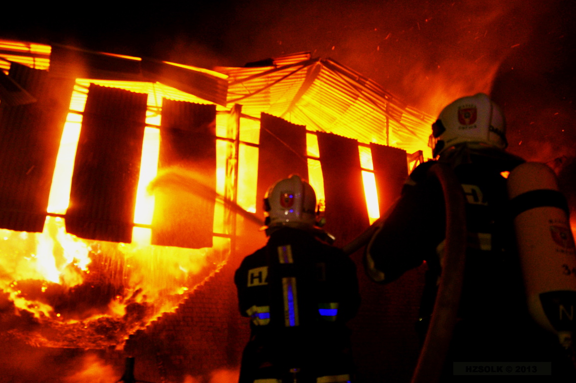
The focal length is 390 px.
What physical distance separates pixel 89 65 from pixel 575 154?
1670cm

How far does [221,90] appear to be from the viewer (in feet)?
30.4

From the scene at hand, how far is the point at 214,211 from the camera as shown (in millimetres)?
8457

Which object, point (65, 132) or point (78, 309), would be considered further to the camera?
point (65, 132)

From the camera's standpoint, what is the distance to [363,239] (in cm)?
310

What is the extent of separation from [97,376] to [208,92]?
612 cm

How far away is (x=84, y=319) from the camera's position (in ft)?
23.8

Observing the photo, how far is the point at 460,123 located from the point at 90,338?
7.25m

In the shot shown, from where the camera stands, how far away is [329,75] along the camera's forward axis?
9.60 metres

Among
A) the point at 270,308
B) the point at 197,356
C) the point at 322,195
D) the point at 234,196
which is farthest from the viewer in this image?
the point at 322,195

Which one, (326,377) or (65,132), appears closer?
(326,377)

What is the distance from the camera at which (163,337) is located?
6688 millimetres

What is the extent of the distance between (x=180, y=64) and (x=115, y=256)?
14.3 ft

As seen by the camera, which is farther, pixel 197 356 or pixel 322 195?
pixel 322 195

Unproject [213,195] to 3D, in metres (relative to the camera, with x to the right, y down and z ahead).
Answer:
(-1.57, 0.09, 8.17)

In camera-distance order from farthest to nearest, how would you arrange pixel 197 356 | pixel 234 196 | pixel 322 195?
pixel 322 195, pixel 234 196, pixel 197 356

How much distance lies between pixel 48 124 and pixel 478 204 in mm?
8055

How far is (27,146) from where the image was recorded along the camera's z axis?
7.28 m

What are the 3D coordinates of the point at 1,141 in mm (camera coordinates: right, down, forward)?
(-5233, -904, 7110)

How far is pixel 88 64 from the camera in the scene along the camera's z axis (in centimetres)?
831

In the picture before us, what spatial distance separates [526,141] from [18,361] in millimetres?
16397

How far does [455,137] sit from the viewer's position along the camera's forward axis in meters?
2.38

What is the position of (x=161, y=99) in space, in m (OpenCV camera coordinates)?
(-2.95, -2.15, 9.13)
